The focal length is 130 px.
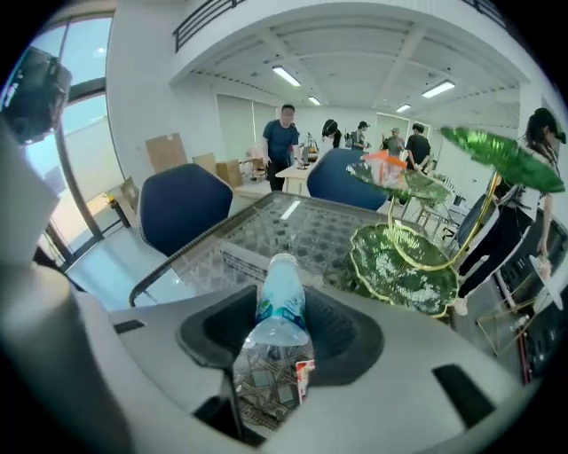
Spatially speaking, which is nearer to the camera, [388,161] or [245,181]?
[388,161]

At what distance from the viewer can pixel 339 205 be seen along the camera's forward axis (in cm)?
48.2

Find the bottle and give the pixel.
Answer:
(280,306)

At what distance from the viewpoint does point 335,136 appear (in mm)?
1622

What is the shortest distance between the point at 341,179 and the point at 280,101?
6.113 meters

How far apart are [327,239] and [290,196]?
11.23 inches

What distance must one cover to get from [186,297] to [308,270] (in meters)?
0.258

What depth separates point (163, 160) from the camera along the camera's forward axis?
6.031 ft

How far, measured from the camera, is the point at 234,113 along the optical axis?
3.246 meters

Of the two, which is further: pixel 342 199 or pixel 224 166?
pixel 224 166

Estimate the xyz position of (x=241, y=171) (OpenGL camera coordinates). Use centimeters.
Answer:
(-131.1, 163.6, -404.5)

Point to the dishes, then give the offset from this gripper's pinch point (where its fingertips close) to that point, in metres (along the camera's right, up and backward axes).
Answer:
[404, 262], offset (0.254, -0.029, -0.104)

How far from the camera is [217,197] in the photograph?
654 mm

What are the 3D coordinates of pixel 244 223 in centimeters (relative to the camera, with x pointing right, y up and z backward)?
(-12.5, -0.2, -42.7)

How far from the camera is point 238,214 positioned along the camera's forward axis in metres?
0.454

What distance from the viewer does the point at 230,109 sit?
9.958 ft

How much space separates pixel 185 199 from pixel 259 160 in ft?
12.323

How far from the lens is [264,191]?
3168mm

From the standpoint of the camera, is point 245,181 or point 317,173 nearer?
point 317,173
